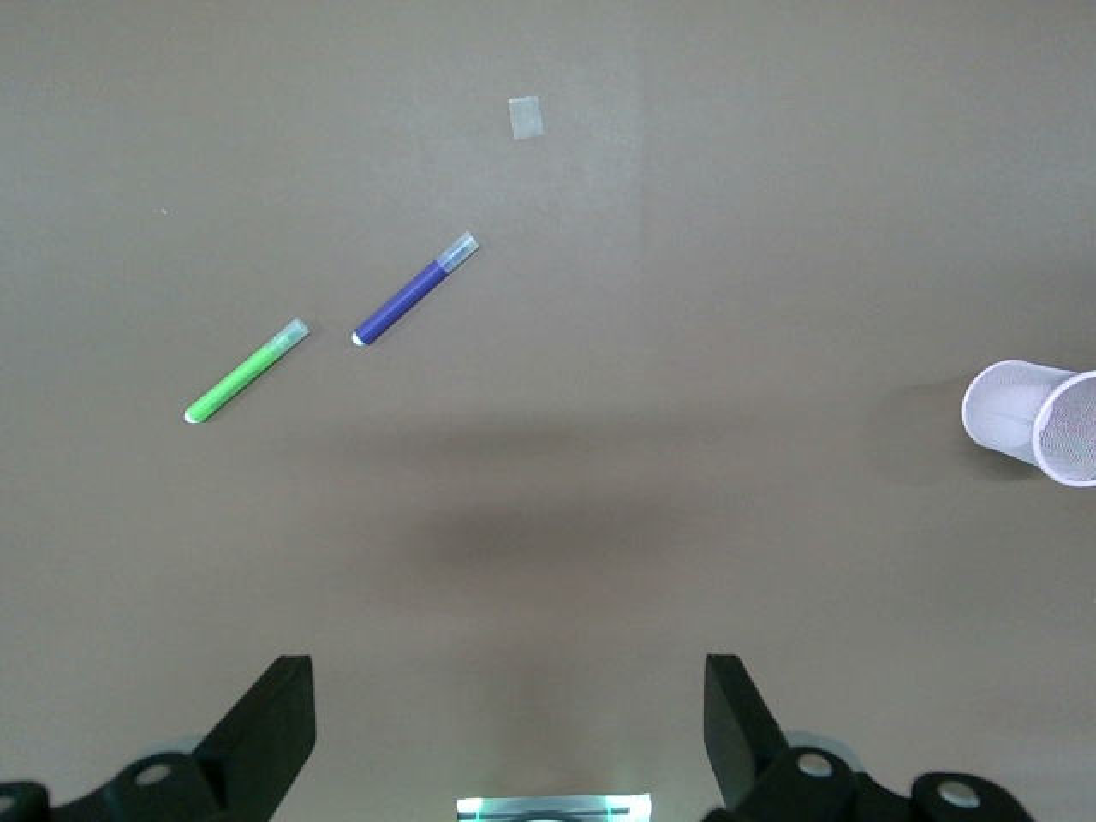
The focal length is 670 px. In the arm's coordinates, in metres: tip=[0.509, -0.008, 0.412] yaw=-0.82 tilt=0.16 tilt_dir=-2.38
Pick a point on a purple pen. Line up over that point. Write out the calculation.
Purple pen: pixel (463, 249)
Where the gripper would land: (540, 370)
Gap right in the picture ≈ -0.062 m
Gap up in the picture ≈ 0.104 m
Picture right, in the arm's axes = (cos(yaw), sin(yaw)) = (cos(-0.82), sin(-0.82)) = (0.682, -0.731)
Picture up, in the arm's axes = (-sin(yaw), cos(yaw)) = (0.731, 0.682)
Move = gap right × picture right + gap up × picture up = -0.062 × (0.682, -0.731) + 0.104 × (0.731, 0.682) = (0.034, 0.116) m
New position = tip + move = (0.509, -0.008) + (0.034, 0.116) = (0.543, 0.108) m
Distance to move = √(0.034² + 0.116²) = 0.121 m
Lined up to begin with (within 0.02 m)? 0.121 ≥ 0.02, so no
